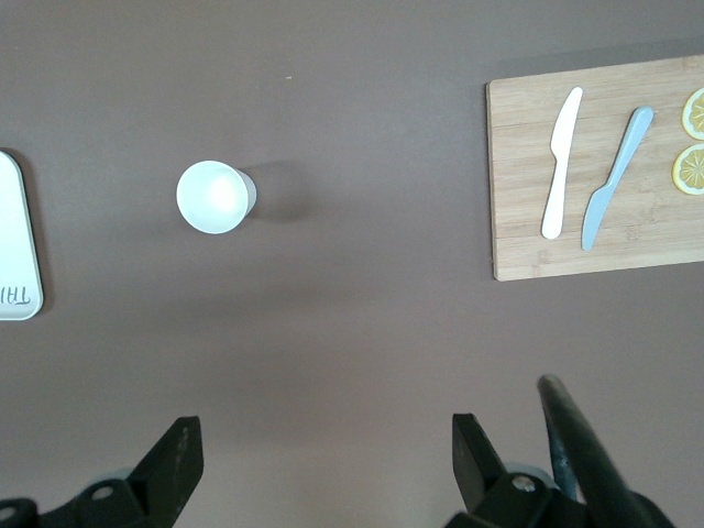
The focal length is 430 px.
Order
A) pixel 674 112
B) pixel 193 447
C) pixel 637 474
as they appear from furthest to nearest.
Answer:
pixel 637 474 > pixel 674 112 > pixel 193 447

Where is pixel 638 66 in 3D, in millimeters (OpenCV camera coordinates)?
(320, -225, 475)

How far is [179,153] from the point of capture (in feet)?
1.692

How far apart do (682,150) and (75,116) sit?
0.721 m

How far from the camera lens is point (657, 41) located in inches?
18.80

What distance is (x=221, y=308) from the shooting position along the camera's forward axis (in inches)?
21.93

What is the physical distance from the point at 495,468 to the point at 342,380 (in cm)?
47.5

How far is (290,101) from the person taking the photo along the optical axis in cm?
50.0

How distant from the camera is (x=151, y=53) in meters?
0.491

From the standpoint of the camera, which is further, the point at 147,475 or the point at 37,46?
the point at 37,46

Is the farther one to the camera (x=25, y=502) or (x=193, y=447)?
(x=193, y=447)

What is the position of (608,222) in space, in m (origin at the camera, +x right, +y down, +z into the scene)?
(0.309, -0.052, 0.513)

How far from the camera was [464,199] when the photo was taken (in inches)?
20.49

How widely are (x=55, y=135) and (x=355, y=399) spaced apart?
505mm

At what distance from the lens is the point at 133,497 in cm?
10.3

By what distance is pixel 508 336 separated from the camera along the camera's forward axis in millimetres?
557

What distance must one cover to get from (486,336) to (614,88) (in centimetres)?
32.8

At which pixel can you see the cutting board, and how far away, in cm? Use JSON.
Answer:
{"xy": [600, 164], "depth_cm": 49.8}
